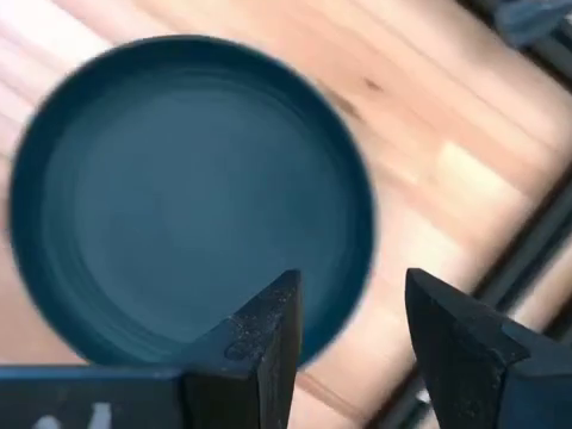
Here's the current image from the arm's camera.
**Question:** How far from the surface at [48, 99] is the surface at [107, 182]?
1. 108 mm 2. 12 mm 3. 53 mm 4. 26 mm
**Answer:** 3. 53 mm

**Question:** Estimate depth: the surface at [42, 119].
1. 112 mm 2. 216 mm
**Answer:** 2. 216 mm

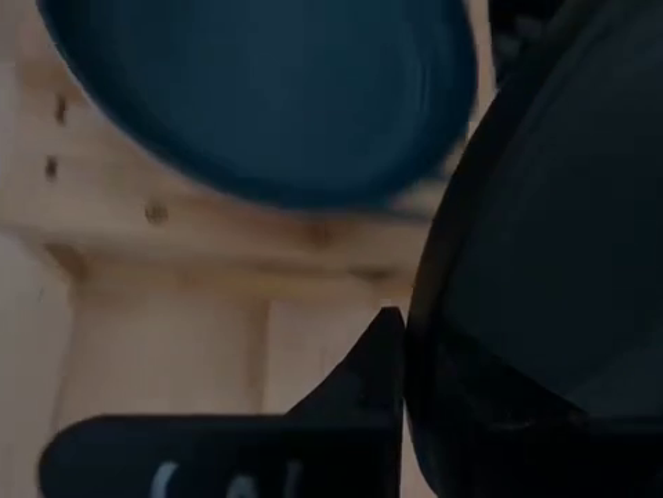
**Question:** How far from the surface at [395, 40] is the surface at [444, 125]?
1. 16 mm 2. 53 mm 3. 36 mm 4. 24 mm
**Answer:** 2. 53 mm

**Question:** Estimate depth: the surface at [28, 453].
1. 298 mm 2. 648 mm
**Answer:** 1. 298 mm

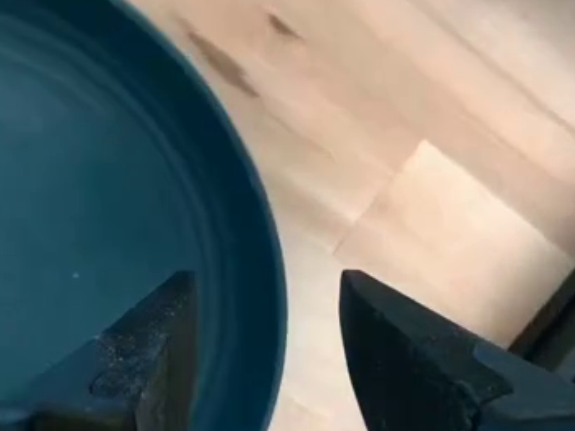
**Question:** How far from the surface at [557, 229] is the surface at [203, 336]?
1. 123 mm 2. 34 mm 3. 64 mm
**Answer:** 1. 123 mm

**Question:** Estimate depth: the surface at [280, 201].
1. 781 mm 2. 170 mm 3. 365 mm 4. 1671 mm
**Answer:** 2. 170 mm

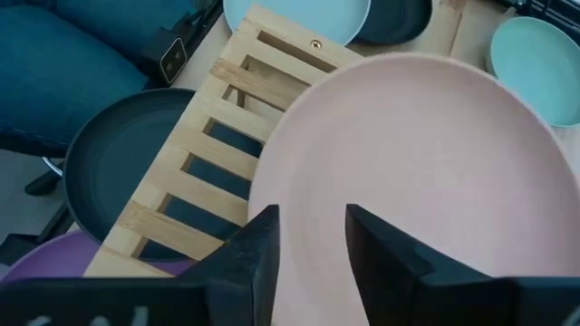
**Question:** How far from the surface at [408, 28] is the surface at [388, 198]?
1. 384 mm 2. 184 mm
**Answer:** 1. 384 mm

**Question:** Estimate depth: the surface at [517, 158].
1. 284 mm 2. 106 mm 3. 174 mm
**Answer:** 3. 174 mm

